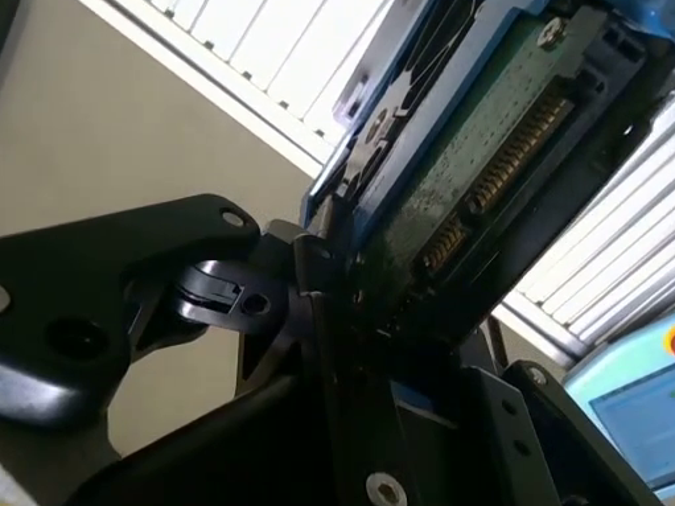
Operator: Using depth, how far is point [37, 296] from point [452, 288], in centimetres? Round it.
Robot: 7 centimetres.
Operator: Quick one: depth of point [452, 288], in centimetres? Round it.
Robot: 11 centimetres.
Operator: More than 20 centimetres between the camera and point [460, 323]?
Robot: No.
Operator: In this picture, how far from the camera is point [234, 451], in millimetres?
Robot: 72 millimetres.
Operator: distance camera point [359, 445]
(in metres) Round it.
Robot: 0.07 metres.
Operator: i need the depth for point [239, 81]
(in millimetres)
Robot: 473 millimetres.
